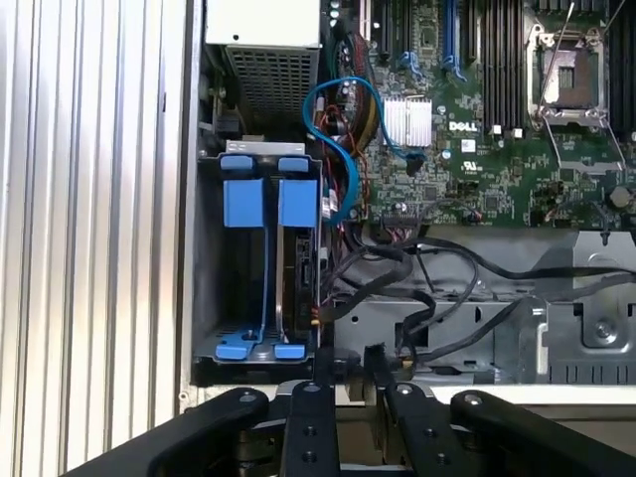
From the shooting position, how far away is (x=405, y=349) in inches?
10.77

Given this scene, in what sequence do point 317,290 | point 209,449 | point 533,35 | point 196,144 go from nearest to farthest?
point 209,449, point 196,144, point 317,290, point 533,35

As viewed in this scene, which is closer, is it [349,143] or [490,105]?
[349,143]

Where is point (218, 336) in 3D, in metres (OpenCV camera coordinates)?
(-0.062, 0.058, 0.247)

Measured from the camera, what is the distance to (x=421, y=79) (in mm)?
366

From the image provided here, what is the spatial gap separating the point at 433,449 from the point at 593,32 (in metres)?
0.452

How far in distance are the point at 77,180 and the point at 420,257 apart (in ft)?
1.046

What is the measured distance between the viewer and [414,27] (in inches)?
14.49

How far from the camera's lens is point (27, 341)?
338 mm

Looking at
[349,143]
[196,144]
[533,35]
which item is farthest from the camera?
[533,35]

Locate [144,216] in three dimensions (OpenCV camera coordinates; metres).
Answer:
(-0.156, -0.025, 0.354)

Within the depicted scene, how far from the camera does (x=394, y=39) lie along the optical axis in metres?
0.366

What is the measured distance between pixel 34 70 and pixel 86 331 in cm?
24.1

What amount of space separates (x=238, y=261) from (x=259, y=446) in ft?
0.832

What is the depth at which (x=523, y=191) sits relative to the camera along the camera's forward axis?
372 millimetres

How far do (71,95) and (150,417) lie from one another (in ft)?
0.979

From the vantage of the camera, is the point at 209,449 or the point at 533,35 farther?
the point at 533,35

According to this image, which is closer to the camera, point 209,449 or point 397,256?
point 209,449

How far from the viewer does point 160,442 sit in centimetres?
8.7

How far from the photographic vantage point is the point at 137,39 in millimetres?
364

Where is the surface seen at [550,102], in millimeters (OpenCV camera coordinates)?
(222, -135, 372)

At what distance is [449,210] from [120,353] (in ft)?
1.063

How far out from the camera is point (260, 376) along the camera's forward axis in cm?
21.0
